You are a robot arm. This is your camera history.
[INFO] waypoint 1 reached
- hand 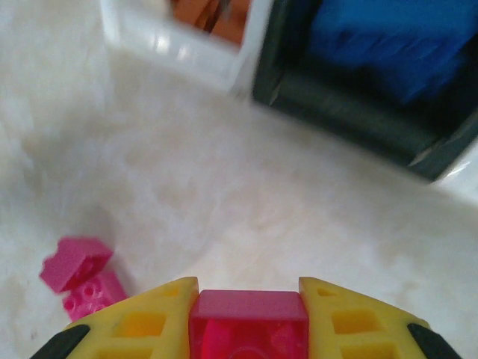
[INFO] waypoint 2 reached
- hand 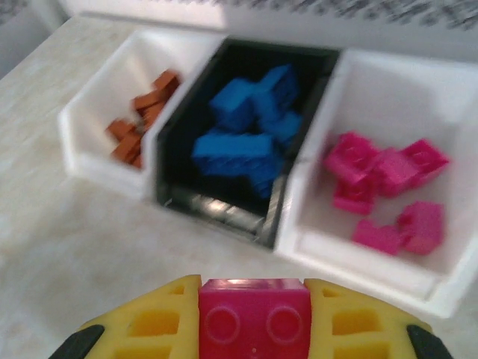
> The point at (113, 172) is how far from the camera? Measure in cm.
From where the picture was taken, the point at (113, 172) is about 29.0 cm away.
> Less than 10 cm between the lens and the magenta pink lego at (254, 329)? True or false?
true
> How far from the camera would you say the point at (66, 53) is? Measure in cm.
The point at (66, 53) has a depth from the camera of 50.6 cm.
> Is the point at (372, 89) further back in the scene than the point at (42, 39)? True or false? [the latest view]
false
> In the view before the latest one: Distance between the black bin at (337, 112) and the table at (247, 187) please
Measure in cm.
As the crow flies, the black bin at (337, 112) to the table at (247, 187) is 7.9 cm.
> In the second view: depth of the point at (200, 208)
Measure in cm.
The scene depth at the point at (200, 208) is 25.3 cm.
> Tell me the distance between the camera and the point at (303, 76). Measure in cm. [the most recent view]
The point at (303, 76) has a depth from the camera of 28.4 cm.
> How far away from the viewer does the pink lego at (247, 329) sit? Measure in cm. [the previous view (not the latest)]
The distance from the camera to the pink lego at (247, 329) is 6.8 cm.
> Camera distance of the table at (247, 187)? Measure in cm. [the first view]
The table at (247, 187) is at a depth of 21.0 cm.
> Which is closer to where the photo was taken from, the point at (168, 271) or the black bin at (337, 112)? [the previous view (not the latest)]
The point at (168, 271) and the black bin at (337, 112) differ in depth, and the closer of them is the black bin at (337, 112).
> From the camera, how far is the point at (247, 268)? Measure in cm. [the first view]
Judging by eye, the point at (247, 268) is 20.0 cm from the camera.
